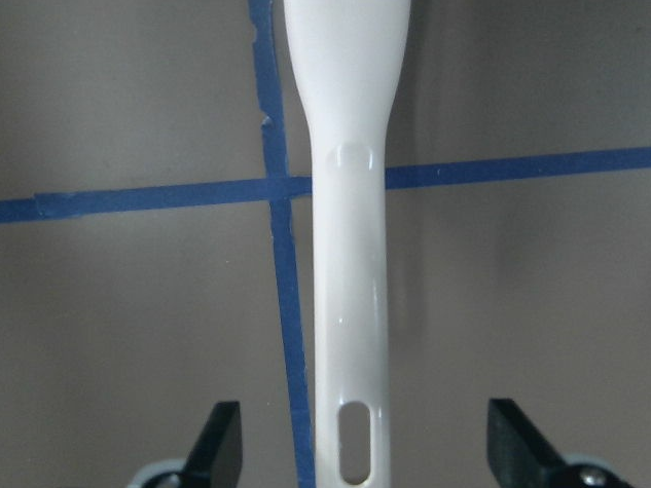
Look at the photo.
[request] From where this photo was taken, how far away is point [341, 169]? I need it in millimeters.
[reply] 146 millimeters
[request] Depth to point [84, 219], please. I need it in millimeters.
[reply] 206 millimeters
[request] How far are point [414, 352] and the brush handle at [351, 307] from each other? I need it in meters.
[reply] 0.109 meters
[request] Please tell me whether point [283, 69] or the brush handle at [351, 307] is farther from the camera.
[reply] Point [283, 69]
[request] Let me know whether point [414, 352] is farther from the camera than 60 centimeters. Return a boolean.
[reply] False
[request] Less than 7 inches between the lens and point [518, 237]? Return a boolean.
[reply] False
